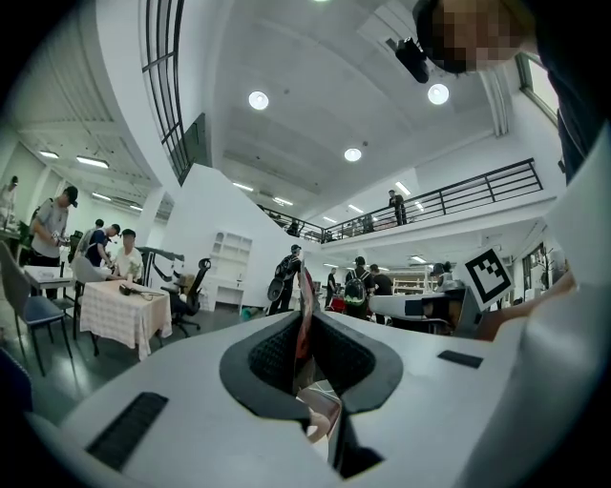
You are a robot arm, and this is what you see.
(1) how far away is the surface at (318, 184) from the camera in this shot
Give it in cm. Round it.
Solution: 858 cm.
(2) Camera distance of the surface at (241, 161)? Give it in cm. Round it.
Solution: 731 cm.
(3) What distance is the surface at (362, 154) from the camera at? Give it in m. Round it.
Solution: 5.86 m.
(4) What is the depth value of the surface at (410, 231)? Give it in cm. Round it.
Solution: 409 cm.
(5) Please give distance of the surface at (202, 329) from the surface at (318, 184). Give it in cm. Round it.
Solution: 874 cm.
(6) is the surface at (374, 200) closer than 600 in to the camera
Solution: Yes.
